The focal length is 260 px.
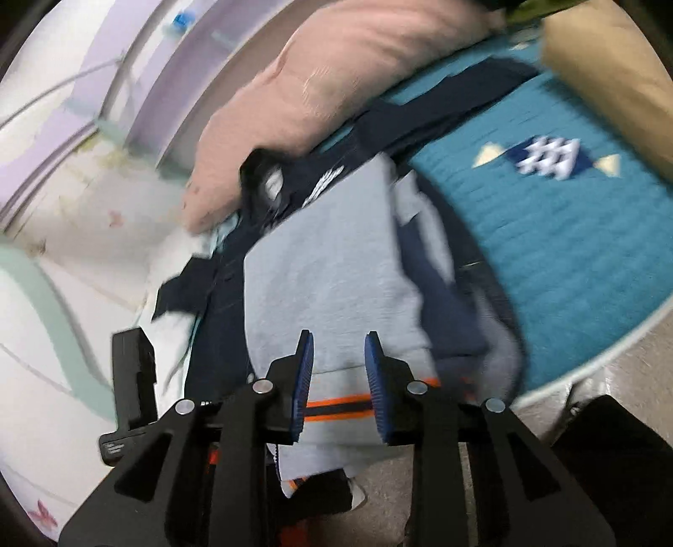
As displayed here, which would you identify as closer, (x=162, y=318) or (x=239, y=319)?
(x=239, y=319)

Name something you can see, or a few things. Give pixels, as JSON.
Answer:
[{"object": "teal bedspread", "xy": [568, 253]}]

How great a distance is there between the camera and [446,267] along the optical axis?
21.0 centimetres

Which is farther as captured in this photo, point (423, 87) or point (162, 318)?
point (162, 318)

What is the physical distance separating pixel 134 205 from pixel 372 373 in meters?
1.29

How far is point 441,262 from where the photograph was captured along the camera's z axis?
0.21 metres

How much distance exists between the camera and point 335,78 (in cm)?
41.3

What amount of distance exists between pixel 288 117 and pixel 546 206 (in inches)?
20.48

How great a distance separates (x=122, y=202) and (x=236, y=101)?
28.70 inches

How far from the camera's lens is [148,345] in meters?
0.21

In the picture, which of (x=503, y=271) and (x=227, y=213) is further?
(x=227, y=213)

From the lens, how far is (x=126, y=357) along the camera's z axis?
16.4 cm

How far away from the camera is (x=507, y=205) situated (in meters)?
0.20

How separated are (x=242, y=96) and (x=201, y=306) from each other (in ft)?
2.00

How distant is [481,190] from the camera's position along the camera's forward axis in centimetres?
22.5

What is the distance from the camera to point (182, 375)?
1.683 feet

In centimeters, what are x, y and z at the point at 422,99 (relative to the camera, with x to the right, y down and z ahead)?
(14.1, -29.1, 34.4)

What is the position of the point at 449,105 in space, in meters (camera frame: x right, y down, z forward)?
(0.166, -0.249, 0.297)
